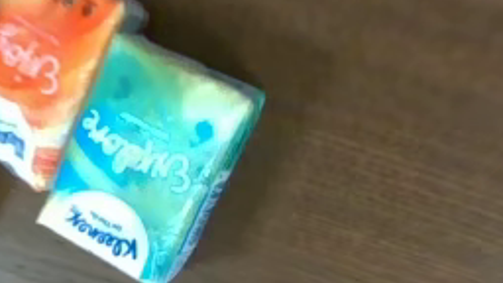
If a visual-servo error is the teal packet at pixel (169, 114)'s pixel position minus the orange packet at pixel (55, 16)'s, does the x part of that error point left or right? right
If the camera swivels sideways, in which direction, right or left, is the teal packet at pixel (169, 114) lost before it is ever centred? right
